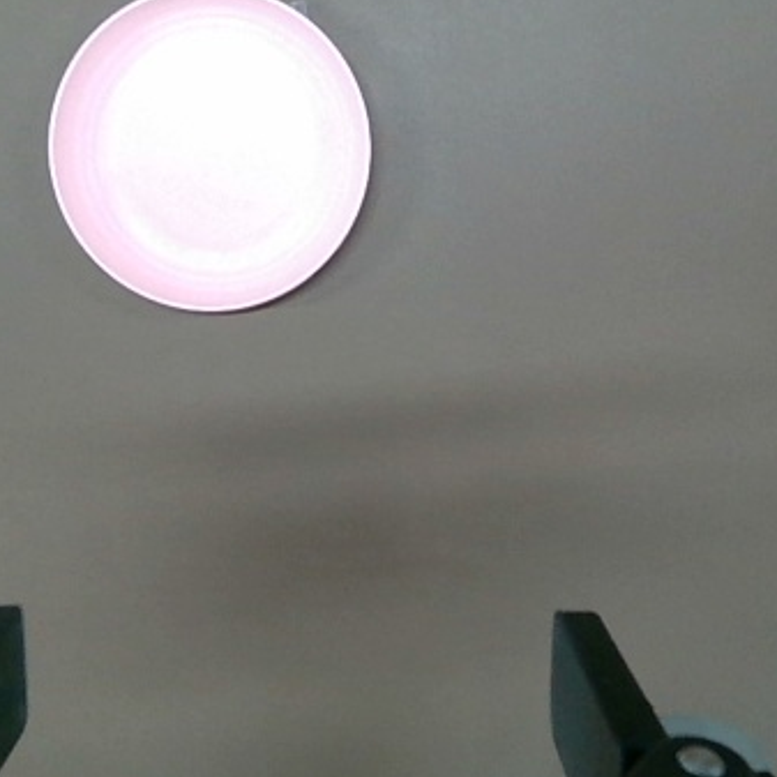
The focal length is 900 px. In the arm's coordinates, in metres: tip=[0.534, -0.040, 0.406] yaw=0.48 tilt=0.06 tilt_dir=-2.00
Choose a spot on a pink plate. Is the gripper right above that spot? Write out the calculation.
Pink plate: at (210, 144)
Where the gripper would land: (365, 305)
Offset right in the image ≈ -0.095 m
Offset up in the image ≈ 0.105 m
Image right, in the arm's axes = (cos(yaw), sin(yaw)) = (cos(0.48), sin(0.48)) = (0.887, 0.462)
Image up, in the arm's axes = (-sin(yaw), cos(yaw)) = (-0.462, 0.887)
Move = offset right * image right + offset up * image up = -0.095 * (0.887, 0.462) + 0.105 * (-0.462, 0.887) = (-0.133, 0.049) m
New position = tip + move = (0.534, -0.040) + (-0.133, 0.049) = (0.401, 0.009) m
Distance to move = sqrt((-0.133)^2 + 0.049^2) = 0.142 m
Lined up (within 0.02 m)? 0.142 >= 0.02, so no
